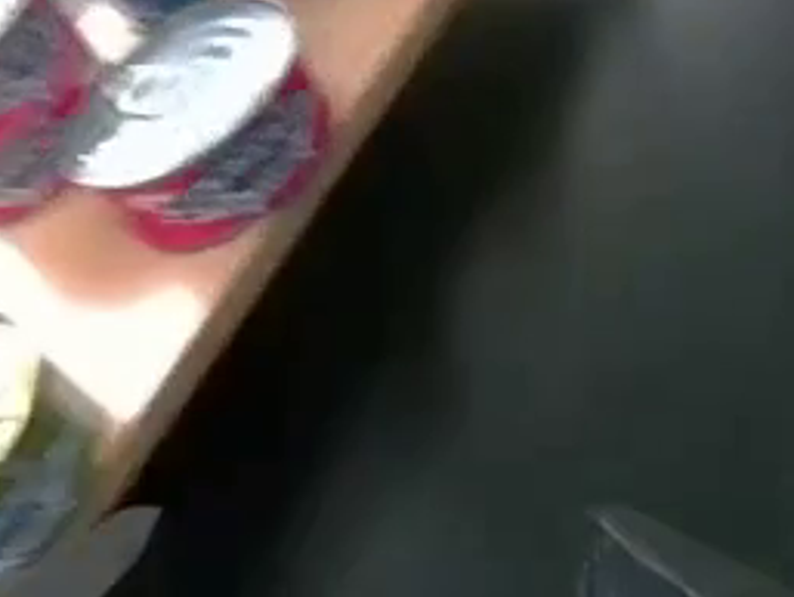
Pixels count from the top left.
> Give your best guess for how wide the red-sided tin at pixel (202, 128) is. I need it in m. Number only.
0.072
